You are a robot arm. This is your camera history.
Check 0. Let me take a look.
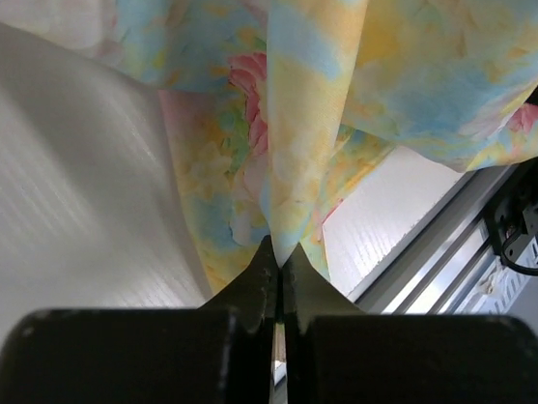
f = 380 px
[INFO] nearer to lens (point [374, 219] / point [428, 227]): Point [374, 219].
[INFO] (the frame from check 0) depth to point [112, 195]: 0.172 m.
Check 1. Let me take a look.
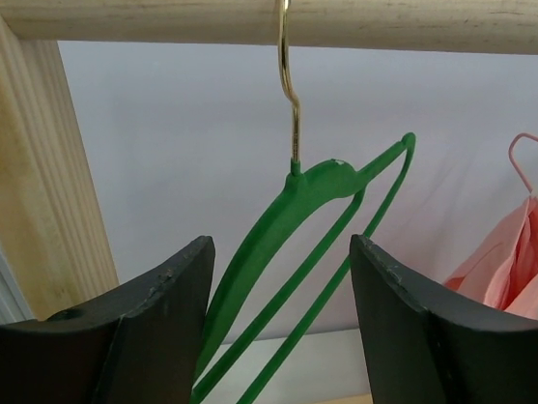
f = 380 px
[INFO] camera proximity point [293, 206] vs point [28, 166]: Point [28, 166].
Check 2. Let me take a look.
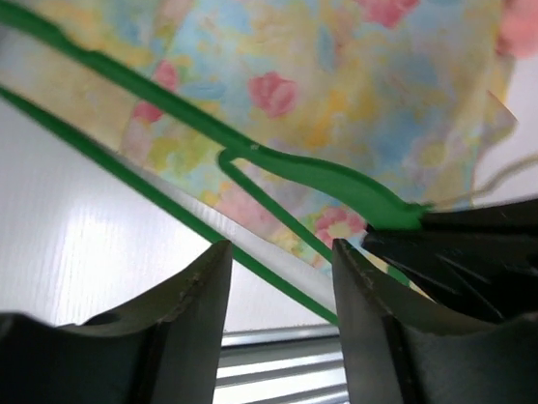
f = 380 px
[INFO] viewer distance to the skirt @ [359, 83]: 0.246 m.
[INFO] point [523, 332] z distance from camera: 0.035 m.
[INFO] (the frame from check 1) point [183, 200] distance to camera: 0.459 m.
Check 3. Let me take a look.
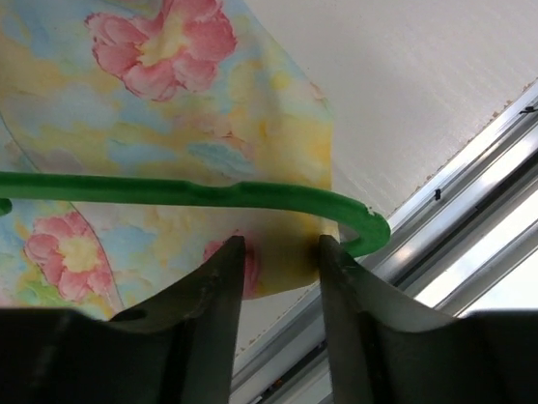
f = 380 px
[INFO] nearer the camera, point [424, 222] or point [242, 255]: Point [242, 255].
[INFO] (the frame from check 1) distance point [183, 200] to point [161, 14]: 0.376 m.
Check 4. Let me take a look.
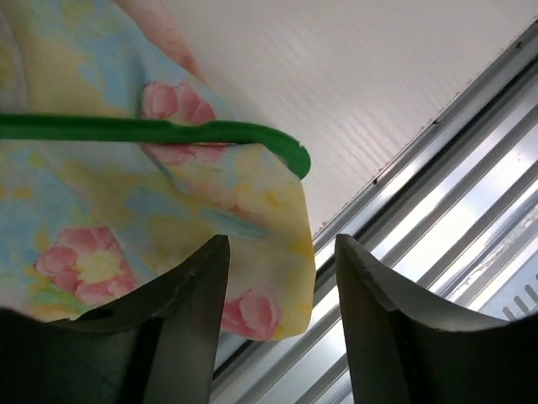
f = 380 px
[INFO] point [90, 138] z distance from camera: 0.165 m.
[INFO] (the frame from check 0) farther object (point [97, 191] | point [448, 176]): Point [448, 176].
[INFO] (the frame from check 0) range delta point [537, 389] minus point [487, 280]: -0.307 m.
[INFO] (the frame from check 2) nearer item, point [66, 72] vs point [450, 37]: Point [66, 72].
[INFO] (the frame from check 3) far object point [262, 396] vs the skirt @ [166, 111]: Point [262, 396].
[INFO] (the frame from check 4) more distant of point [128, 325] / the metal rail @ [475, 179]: The metal rail @ [475, 179].
